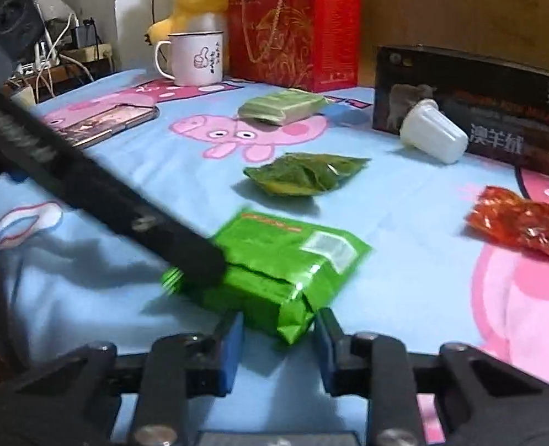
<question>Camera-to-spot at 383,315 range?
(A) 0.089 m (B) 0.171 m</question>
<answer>B</answer>
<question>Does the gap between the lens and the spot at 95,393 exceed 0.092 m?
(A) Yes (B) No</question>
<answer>B</answer>
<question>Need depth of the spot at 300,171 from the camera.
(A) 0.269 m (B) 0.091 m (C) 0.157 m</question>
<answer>A</answer>
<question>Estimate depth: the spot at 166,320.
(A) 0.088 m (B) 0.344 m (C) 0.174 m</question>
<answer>C</answer>
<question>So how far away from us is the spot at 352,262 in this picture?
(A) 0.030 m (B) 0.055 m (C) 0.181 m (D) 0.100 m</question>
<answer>C</answer>
